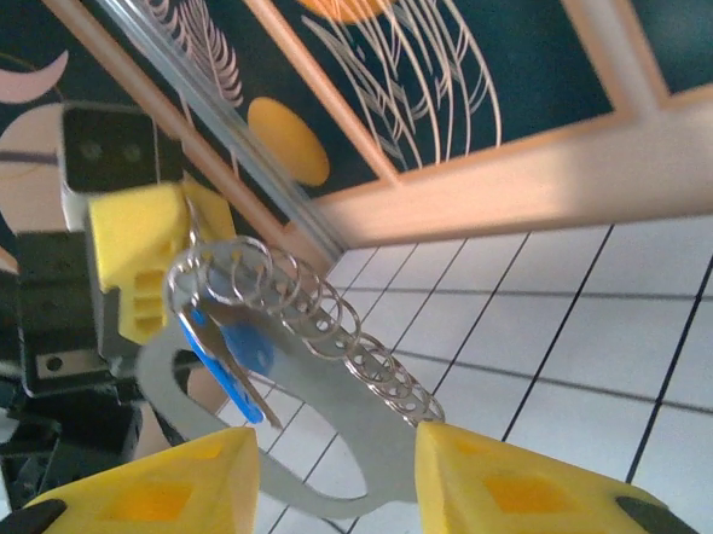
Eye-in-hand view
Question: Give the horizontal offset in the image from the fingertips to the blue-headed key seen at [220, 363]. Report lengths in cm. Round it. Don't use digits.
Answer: left: three centimetres

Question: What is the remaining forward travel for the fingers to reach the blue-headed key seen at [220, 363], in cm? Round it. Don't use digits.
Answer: five centimetres

